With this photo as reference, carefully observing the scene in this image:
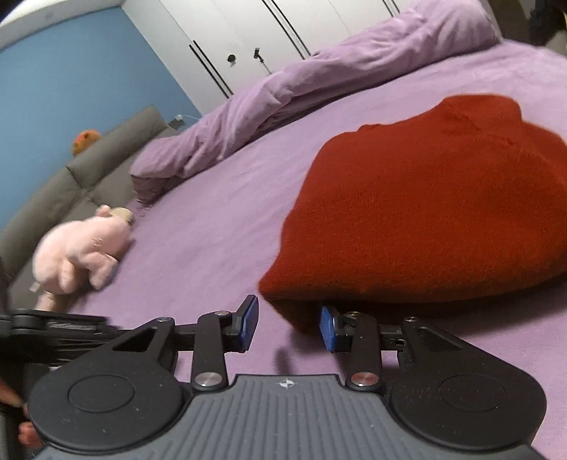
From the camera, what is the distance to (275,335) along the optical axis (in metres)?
0.190

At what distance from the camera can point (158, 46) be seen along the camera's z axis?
6.015 ft

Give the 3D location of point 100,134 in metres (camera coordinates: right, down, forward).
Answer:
(-1.258, -0.712, 1.342)

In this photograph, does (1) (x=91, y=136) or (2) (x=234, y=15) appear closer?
(1) (x=91, y=136)

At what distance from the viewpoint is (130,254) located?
70.8cm

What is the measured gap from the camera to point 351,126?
0.441m

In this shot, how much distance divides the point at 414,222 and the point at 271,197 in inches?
11.84

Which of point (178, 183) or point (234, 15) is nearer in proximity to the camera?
point (178, 183)

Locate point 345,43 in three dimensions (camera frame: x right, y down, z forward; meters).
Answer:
(0.178, -0.602, 0.630)

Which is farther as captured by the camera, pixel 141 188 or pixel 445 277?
pixel 141 188

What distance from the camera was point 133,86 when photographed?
1719mm

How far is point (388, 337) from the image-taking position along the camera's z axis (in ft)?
0.274

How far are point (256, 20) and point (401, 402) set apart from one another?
2.340m

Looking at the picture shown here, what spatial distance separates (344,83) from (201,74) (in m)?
1.988

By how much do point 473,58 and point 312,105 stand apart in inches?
20.10

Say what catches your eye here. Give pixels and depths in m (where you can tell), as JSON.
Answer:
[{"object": "purple bed sheet", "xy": [220, 197]}, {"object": "rolled purple duvet", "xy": [283, 95], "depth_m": 0.733}, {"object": "pink plush pig", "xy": [82, 255], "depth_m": 0.575}, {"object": "red knitted garment", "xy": [425, 212], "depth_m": 0.115}, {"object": "grey headboard", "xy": [71, 187], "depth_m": 1.130}]

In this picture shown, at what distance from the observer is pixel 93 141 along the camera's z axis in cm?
127.9

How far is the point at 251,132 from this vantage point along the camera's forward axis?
2.798 feet
